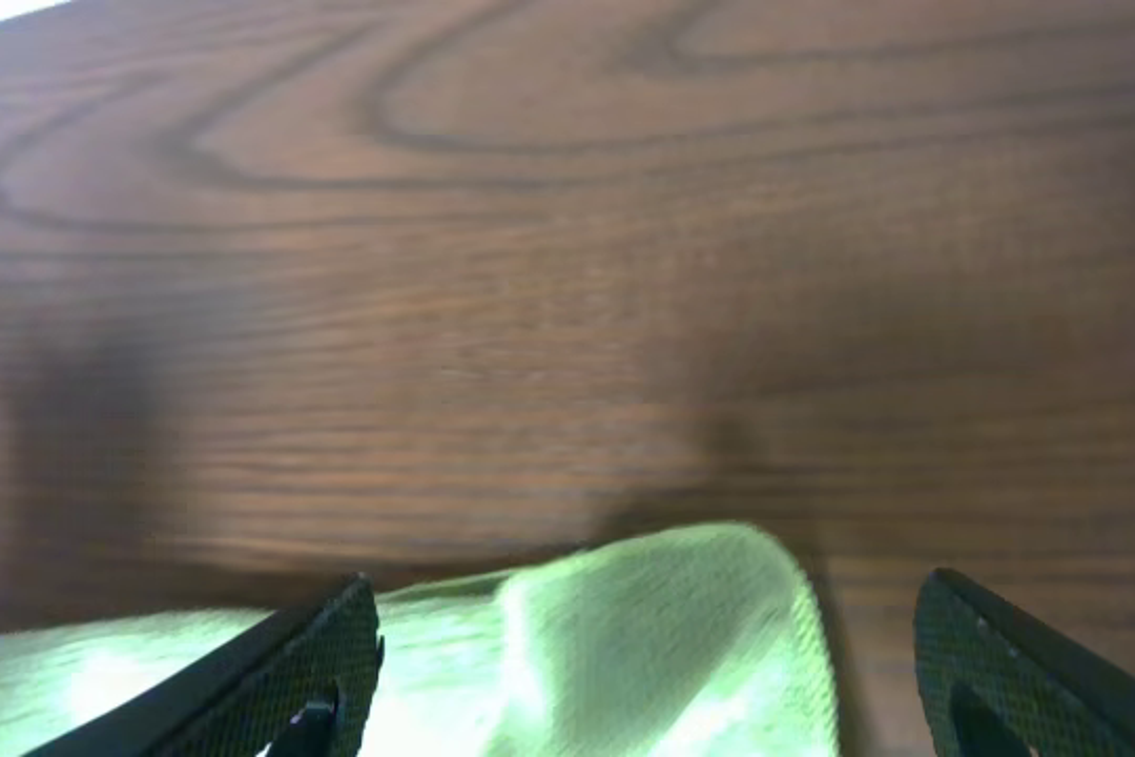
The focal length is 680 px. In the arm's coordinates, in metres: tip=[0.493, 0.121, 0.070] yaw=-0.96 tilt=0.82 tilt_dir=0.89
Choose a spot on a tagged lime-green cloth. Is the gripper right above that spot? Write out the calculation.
Tagged lime-green cloth: pixel (635, 648)
Where the gripper would land: (723, 627)
Error right in the image ≈ -0.020 m
Error up in the image ≈ -0.004 m
Image right, in the arm's axes = (cos(yaw), sin(yaw)) = (cos(-0.96), sin(-0.96)) = (0.574, -0.819)
Image up, in the arm's axes = (-sin(yaw), cos(yaw)) = (0.819, 0.574)
Move = error right × image right + error up × image up = -0.020 × (0.574, -0.819) + (-0.004) × (0.819, 0.574) = (-0.015, 0.014) m
Goal = tip + move = (0.493, 0.121) + (-0.015, 0.014) = (0.478, 0.135) m
Distance to move = √((-0.015)² + 0.014²) = 0.021 m
Lined up (within 0.02 m)? 0.021 ≥ 0.02, so no
